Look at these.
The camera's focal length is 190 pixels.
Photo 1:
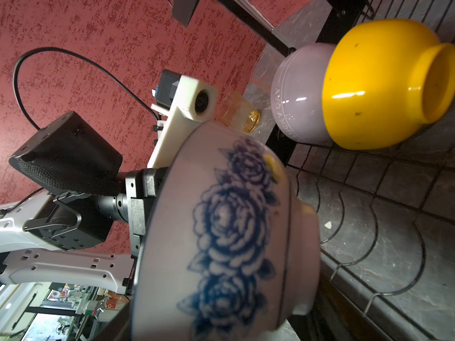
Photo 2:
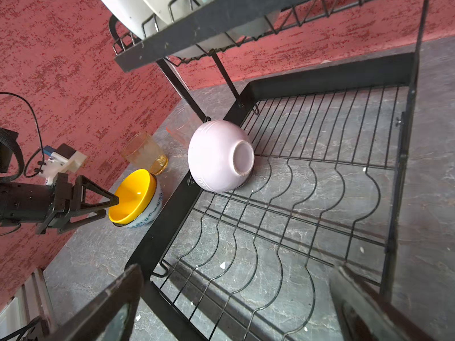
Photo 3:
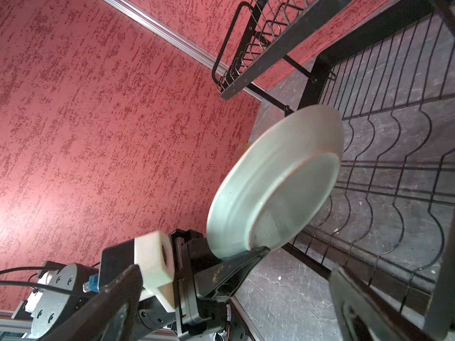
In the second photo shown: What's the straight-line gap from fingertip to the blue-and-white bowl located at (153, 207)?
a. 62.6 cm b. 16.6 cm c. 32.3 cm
c. 32.3 cm

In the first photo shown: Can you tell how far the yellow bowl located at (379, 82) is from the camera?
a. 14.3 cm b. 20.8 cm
a. 14.3 cm

